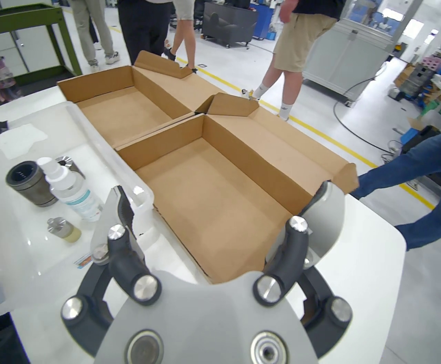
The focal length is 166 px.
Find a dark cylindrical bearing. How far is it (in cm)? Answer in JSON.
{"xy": [30, 184], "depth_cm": 24.3}
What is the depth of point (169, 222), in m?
0.297
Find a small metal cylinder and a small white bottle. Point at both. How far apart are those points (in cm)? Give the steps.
Small metal cylinder: pixel (63, 230), depth: about 23.4 cm
Small white bottle: pixel (74, 193), depth: about 21.9 cm
Gap across the image: about 6.4 cm
Depth gap = 23.4 - 21.9 = 1.5 cm
Total distance = sqrt(gap across the image^2 + depth gap^2) = sqrt(6.4^2 + 1.5^2) = 6.6 cm
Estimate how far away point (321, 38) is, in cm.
206.3
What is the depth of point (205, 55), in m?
2.626
